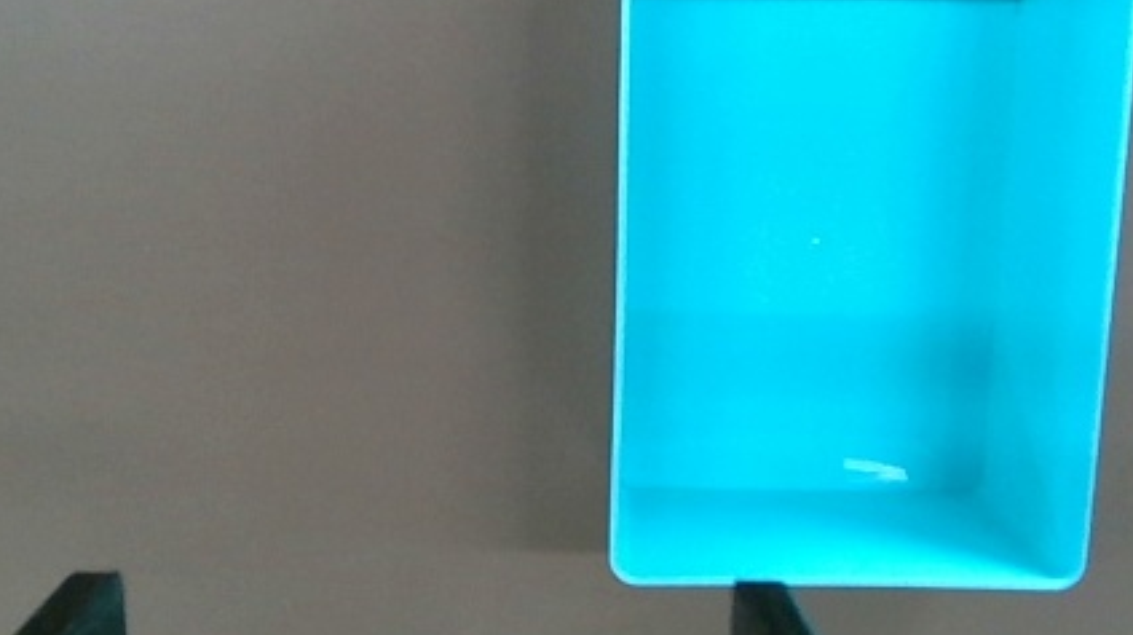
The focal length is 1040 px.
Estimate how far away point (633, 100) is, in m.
0.588
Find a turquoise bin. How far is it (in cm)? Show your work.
Pixel: (871, 127)
Edges: (619, 257), (1114, 267)
Apparent size = √((1114 - 619)² + (267 - 257)²) = 495 px
True size ≈ 25.2 cm
Distance from the camera = focal length · true size / apparent size = 1040 · 25.2 / 495 = 52.9 cm
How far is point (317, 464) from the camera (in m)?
0.622
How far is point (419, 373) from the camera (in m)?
0.613
